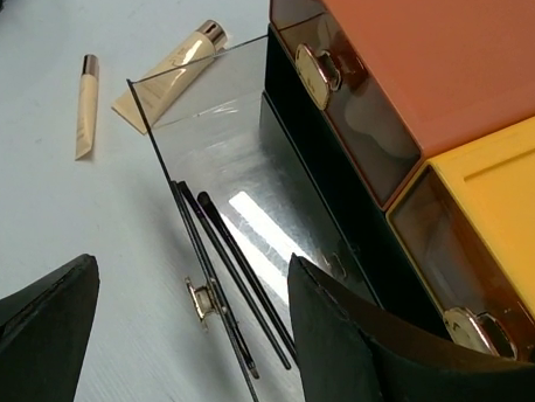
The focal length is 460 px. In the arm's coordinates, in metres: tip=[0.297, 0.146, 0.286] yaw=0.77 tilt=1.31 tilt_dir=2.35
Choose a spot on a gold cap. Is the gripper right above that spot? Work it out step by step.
Gold cap: pixel (209, 28)
Where the gripper would land: (214, 365)
Gap right in the picture ≈ -0.007 m
Gap up in the picture ≈ 0.349 m
Picture right, in the arm's axes = (cos(yaw), sin(yaw)) = (cos(0.77), sin(0.77)) = (0.718, 0.696)
Picture up, in the arm's axes = (-sin(yaw), cos(yaw)) = (-0.696, 0.718)
Move = gap right × picture right + gap up × picture up = -0.007 × (0.718, 0.696) + 0.349 × (-0.696, 0.718) = (-0.248, 0.246) m
New position = tip + move = (0.297, 0.146) + (-0.248, 0.246) = (0.049, 0.392) m
Distance to move = √((-0.248)² + 0.246²) = 0.349 m
Lined up (within 0.02 m)? 0.349 ≥ 0.02, so no
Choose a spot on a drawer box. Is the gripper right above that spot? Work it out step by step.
Drawer box: pixel (436, 39)
Where the gripper would land: (214, 365)
Gap right in the picture ≈ 0.119 m
Gap up in the picture ≈ 0.133 m
Picture right, in the arm's axes = (cos(yaw), sin(yaw)) = (cos(0.77), sin(0.77)) = (0.718, 0.696)
Picture up, in the arm's axes = (-sin(yaw), cos(yaw)) = (-0.696, 0.718)
Move = gap right × picture right + gap up × picture up = 0.119 × (0.718, 0.696) + 0.133 × (-0.696, 0.718) = (-0.007, 0.178) m
New position = tip + move = (0.297, 0.146) + (-0.007, 0.178) = (0.290, 0.324) m
Distance to move = √((-0.007)² + 0.178²) = 0.178 m
Lined up (within 0.02 m)? 0.178 ≥ 0.02, so no
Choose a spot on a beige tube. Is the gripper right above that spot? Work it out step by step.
Beige tube: pixel (90, 69)
Where the gripper would land: (214, 365)
Gap right in the picture ≈ -0.139 m
Gap up in the picture ≈ 0.310 m
Picture right, in the arm's axes = (cos(yaw), sin(yaw)) = (cos(0.77), sin(0.77)) = (0.718, 0.696)
Picture up, in the arm's axes = (-sin(yaw), cos(yaw)) = (-0.696, 0.718)
Move = gap right × picture right + gap up × picture up = -0.139 × (0.718, 0.696) + 0.310 × (-0.696, 0.718) = (-0.316, 0.126) m
New position = tip + move = (0.297, 0.146) + (-0.316, 0.126) = (-0.019, 0.272) m
Distance to move = √((-0.316)² + 0.126²) = 0.340 m
Lined up (within 0.02 m)? 0.340 ≥ 0.02, so no
